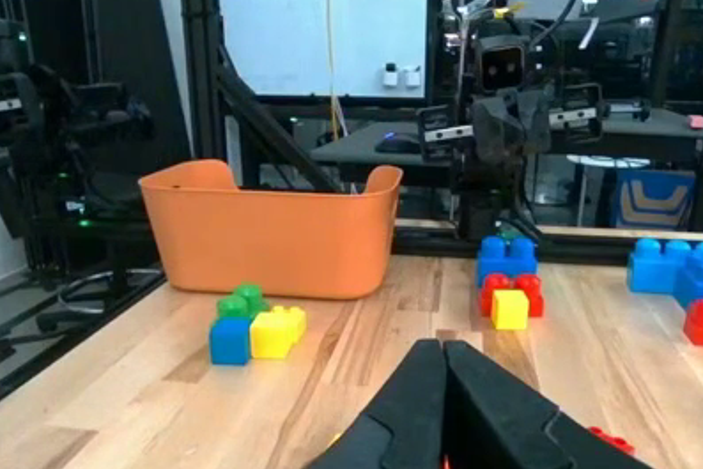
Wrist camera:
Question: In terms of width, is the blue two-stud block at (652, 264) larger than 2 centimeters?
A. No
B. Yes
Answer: B

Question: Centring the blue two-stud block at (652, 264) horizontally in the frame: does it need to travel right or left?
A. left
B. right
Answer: A

